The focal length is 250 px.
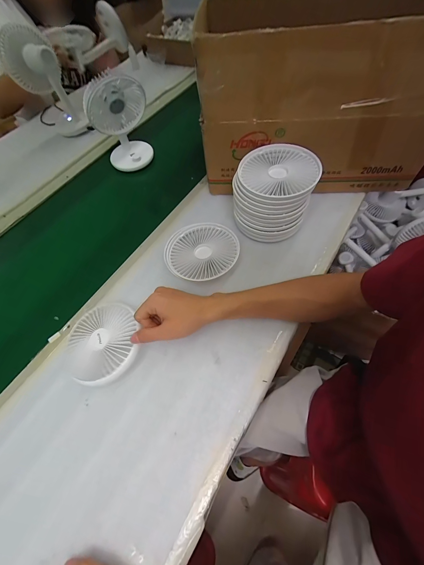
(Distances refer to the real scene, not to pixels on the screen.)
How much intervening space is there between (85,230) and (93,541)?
69.5 cm

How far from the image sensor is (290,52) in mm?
350

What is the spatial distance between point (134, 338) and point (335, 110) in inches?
18.58

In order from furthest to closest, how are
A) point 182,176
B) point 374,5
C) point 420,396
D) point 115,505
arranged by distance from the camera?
point 182,176 > point 374,5 > point 115,505 > point 420,396

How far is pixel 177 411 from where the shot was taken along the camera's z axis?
359 mm

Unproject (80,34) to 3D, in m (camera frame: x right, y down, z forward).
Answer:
(-0.360, -0.681, 0.693)

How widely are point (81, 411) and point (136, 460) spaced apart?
0.109m

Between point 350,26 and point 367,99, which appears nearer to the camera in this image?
point 350,26

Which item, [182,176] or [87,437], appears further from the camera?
[182,176]

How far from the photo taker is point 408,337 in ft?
0.943

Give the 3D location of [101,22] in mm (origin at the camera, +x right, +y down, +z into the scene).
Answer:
(-333, -786, 764)

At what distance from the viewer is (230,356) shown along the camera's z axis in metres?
0.389

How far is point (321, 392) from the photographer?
1.598ft

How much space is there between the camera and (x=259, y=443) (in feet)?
1.615

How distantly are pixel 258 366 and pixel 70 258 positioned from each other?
0.666 m

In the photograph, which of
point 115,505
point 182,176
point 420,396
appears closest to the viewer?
point 420,396

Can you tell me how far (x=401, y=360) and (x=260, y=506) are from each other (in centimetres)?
91.2

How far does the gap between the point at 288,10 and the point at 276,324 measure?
1.890ft

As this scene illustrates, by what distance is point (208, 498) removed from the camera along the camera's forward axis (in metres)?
0.306

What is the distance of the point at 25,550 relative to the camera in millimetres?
294

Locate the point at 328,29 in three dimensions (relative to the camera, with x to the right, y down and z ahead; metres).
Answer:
(0.153, -0.330, 0.330)

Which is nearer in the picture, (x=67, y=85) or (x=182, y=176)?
(x=182, y=176)

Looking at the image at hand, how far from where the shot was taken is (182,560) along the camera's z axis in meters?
0.283
